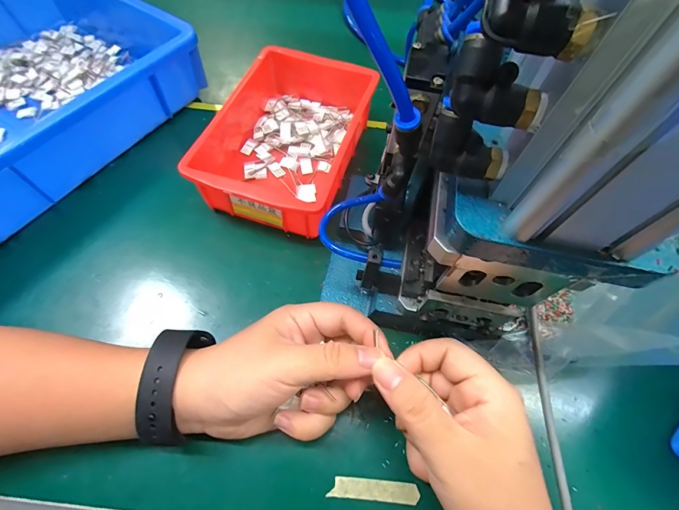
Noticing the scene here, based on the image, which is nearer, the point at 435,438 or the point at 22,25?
the point at 435,438

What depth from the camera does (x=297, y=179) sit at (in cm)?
35.2

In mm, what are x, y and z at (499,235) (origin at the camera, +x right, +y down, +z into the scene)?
(64, -8, 132)

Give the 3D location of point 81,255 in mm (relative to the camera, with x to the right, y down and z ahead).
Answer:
(-238, 0, 307)

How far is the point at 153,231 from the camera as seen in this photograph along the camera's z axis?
32.1 centimetres

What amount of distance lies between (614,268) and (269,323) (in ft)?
0.610

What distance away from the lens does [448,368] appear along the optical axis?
0.210 m

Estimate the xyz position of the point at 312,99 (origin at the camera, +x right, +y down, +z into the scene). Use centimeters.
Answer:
(-3.3, -18.9, 40.6)

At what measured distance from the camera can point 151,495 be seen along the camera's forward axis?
0.752 ft

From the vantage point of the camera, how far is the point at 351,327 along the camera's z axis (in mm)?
226

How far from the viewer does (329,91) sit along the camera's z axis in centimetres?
39.5

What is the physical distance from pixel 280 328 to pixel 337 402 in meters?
0.061

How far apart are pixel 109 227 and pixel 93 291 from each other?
0.215ft

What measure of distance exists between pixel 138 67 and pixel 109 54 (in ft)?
0.571

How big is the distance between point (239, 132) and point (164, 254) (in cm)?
15.1

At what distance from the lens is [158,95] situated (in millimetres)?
354

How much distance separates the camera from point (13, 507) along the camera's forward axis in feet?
2.333

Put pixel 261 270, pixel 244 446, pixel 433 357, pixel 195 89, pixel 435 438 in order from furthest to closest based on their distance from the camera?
pixel 195 89
pixel 261 270
pixel 244 446
pixel 433 357
pixel 435 438

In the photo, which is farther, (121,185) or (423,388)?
(121,185)

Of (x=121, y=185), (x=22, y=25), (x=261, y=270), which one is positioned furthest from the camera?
(x=22, y=25)

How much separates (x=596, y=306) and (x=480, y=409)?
188 mm

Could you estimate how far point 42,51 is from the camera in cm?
41.3

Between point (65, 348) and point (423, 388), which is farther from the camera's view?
point (65, 348)
